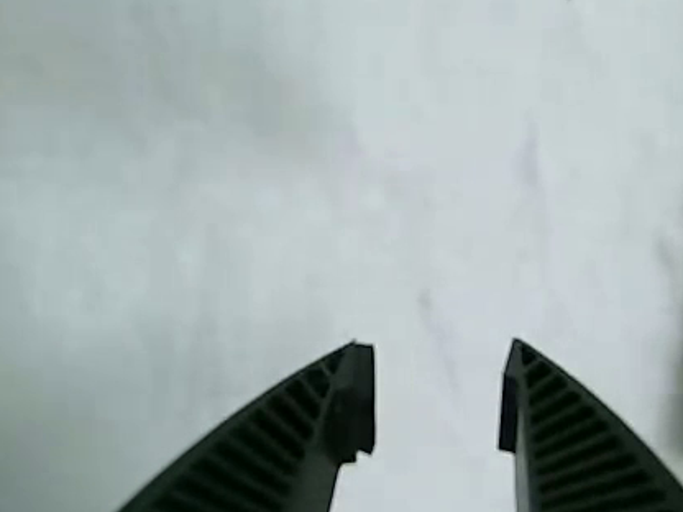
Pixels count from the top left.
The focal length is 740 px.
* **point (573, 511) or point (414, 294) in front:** point (573, 511)
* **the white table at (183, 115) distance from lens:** 16.9 cm
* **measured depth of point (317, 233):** 17.6 cm
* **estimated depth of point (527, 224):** 17.0 cm
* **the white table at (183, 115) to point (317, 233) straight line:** 4.0 cm
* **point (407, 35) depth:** 15.8 cm
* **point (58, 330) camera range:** 19.0 cm
